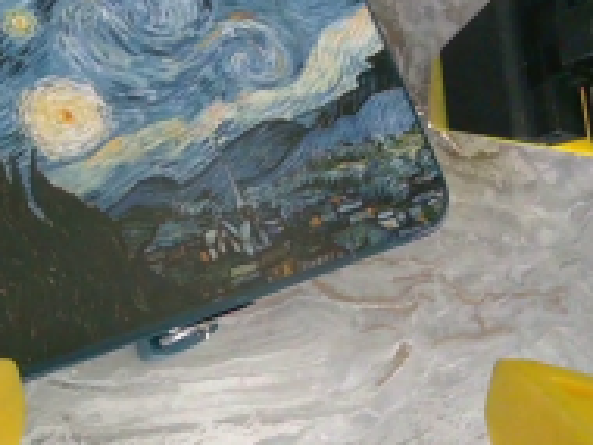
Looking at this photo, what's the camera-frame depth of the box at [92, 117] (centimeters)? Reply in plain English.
Around 14.8 cm.
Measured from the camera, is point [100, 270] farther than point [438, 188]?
No
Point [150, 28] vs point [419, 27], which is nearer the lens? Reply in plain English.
Point [150, 28] is closer.
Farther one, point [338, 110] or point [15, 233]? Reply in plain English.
That would be point [338, 110].
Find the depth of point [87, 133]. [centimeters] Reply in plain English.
It's about 14.6 cm away.
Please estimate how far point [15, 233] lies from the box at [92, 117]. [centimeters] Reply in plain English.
Roughly 3.7 cm.
